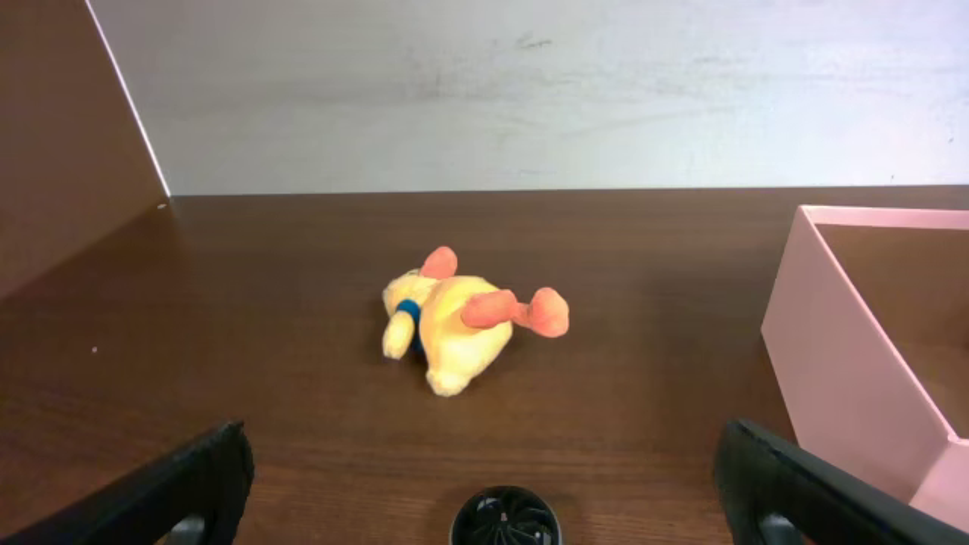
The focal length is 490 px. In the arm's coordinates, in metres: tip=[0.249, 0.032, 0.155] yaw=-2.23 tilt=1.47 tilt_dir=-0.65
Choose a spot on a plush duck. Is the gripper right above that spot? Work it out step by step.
Plush duck: at (451, 312)
Going straight down, the gripper lands: below the image
Gap right in the image ≈ -0.029 m
Gap up in the image ≈ 0.194 m
Image right, in the arm's axes = (cos(yaw), sin(yaw)) = (cos(-2.23), sin(-2.23)) = (-0.612, -0.790)
Image up, in the arm's axes = (-sin(yaw), cos(yaw)) = (0.790, -0.612)
Move = gap right · image right + gap up · image up = -0.029 · (-0.612, -0.790) + 0.194 · (0.790, -0.612) = (0.171, -0.096) m
Goal = tip + move = (0.249, 0.032) + (0.171, -0.096) = (0.420, -0.064) m
Distance to move = √(0.171² + (-0.096)²) = 0.196 m
Lined up (within 0.02 m)? 0.196 ≥ 0.02, so no
